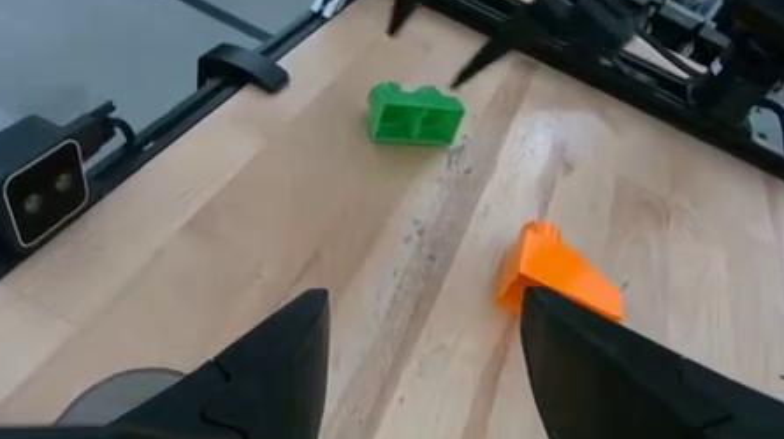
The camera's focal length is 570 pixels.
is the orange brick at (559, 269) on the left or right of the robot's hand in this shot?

right

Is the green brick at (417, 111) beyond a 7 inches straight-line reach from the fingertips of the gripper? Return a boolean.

true

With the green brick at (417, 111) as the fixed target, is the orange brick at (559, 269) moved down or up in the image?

up

